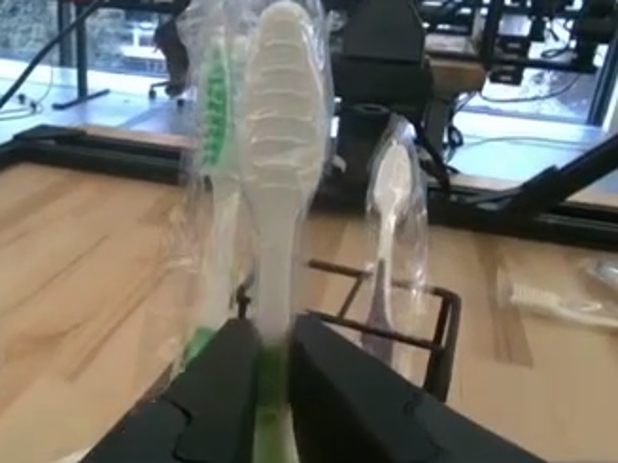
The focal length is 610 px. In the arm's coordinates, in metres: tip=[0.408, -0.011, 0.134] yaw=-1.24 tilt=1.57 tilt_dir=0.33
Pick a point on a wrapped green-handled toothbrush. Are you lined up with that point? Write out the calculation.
Wrapped green-handled toothbrush: at (271, 135)
Going straight down, the gripper lands at: (275, 341)
Offset right in the picture ≈ -0.004 m
Offset up in the picture ≈ 0.009 m
Picture right, in the arm's axes = (cos(yaw), sin(yaw)) = (cos(-1.24), sin(-1.24)) = (0.325, -0.946)
Picture up, in the arm's axes = (-sin(yaw), cos(yaw)) = (0.946, 0.325)
Move = offset right · picture right + offset up · picture up = -0.004 · (0.325, -0.946) + 0.009 · (0.946, 0.325) = (0.007, 0.007) m
New position = tip + move = (0.408, -0.011) + (0.007, 0.007) = (0.415, -0.004) m
Distance to move = √(0.007² + 0.007²) = 0.010 m
Lined up (within 0.02 m)? 0.010 < 0.02, so yes
